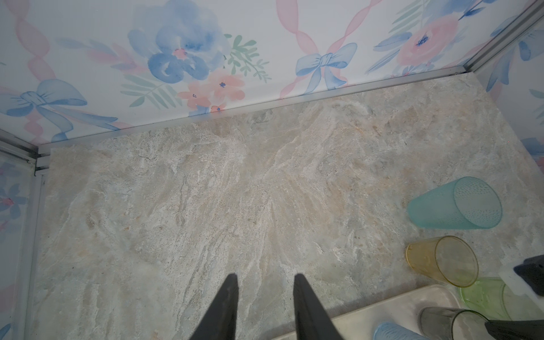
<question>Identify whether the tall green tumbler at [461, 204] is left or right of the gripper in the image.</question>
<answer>Right</answer>
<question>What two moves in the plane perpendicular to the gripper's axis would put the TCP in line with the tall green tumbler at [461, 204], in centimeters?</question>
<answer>31.3 centimetres right, then 9.4 centimetres down</answer>
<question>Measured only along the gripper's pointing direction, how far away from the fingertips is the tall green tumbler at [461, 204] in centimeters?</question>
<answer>Roughly 19.0 centimetres</answer>
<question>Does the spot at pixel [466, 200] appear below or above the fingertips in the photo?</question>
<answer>Above</answer>
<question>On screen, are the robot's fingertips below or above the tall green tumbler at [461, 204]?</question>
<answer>Below</answer>
